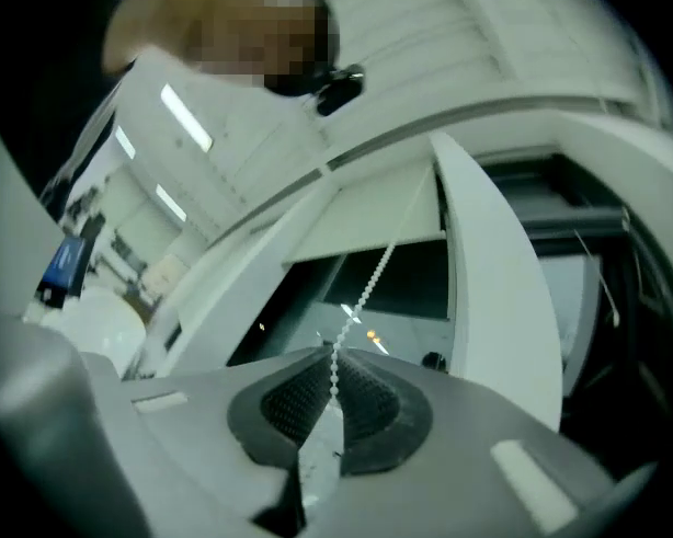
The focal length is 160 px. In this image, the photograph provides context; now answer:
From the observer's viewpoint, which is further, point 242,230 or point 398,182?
point 242,230

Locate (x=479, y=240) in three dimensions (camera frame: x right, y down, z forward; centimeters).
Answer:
(18.7, -3.7, 17.4)

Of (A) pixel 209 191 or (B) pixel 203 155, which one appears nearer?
(B) pixel 203 155

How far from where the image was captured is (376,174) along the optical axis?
3.467 feet

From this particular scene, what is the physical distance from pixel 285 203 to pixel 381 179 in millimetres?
1117

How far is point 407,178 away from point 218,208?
3.342 m

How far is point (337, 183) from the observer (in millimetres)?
1234

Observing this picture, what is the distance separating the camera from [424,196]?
0.549 m

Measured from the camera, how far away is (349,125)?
1.071m

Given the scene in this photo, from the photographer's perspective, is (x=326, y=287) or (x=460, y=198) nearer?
(x=460, y=198)

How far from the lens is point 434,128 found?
724 millimetres

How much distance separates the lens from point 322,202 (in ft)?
3.582

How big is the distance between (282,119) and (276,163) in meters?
0.483

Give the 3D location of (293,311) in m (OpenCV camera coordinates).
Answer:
(-0.270, 0.266, 0.996)

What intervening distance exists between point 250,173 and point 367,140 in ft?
5.206

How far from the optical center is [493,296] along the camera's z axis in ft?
0.410

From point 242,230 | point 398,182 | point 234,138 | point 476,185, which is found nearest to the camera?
point 476,185

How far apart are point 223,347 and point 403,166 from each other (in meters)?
1.376

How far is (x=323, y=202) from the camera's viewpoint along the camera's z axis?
1097 millimetres

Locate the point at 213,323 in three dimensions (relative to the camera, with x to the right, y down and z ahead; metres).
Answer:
(-0.493, 0.219, 0.559)

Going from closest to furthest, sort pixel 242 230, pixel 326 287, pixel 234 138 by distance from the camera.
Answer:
pixel 326 287 < pixel 234 138 < pixel 242 230

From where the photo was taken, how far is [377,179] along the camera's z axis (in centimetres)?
97.4

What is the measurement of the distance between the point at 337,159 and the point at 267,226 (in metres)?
1.251
